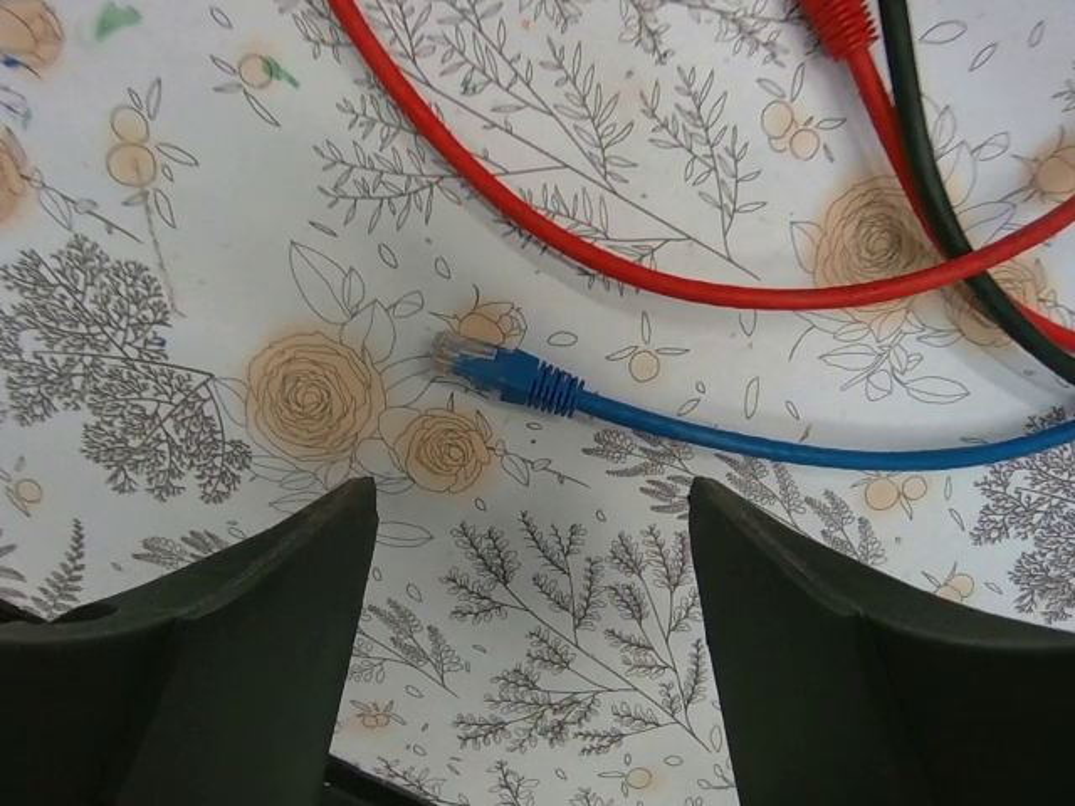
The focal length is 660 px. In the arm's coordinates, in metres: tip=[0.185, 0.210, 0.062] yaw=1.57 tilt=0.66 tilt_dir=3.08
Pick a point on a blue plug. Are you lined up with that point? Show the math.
Blue plug: at (498, 371)
Where the gripper would land if lowered vertically: (526, 437)
Offset right in the picture ≈ -0.008 m
Offset up in the picture ≈ 0.021 m
Picture right, in the arm's axes = (cos(yaw), sin(yaw)) = (cos(1.57), sin(1.57)) = (0.001, 1.000)
Picture up, in the arm's axes = (-sin(yaw), cos(yaw)) = (-1.000, 0.001)
Move = offset right × picture right + offset up × picture up = -0.008 × (0.001, 1.000) + 0.021 × (-1.000, 0.001) = (-0.021, -0.008) m
New position = tip + move = (0.185, 0.210) + (-0.021, -0.008) = (0.164, 0.202) m
Length of the move = √((-0.021)² + (-0.008)²) = 0.022 m
Lined up (within 0.02 m)? 0.022 ≥ 0.02, so no
